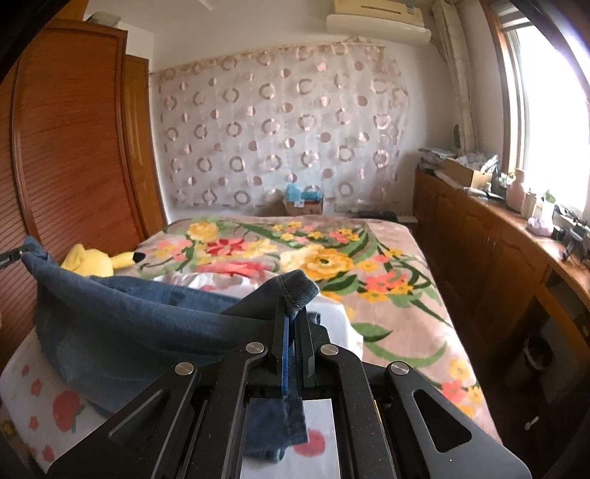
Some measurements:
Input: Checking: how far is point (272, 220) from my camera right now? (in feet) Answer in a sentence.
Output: Point (272, 220) appears at a camera distance of 4.4 feet.
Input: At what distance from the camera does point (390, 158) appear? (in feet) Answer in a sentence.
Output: The scene depth at point (390, 158) is 5.5 feet.
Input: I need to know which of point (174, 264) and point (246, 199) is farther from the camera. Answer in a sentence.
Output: From the camera's viewpoint, the farther of point (174, 264) and point (246, 199) is point (246, 199).
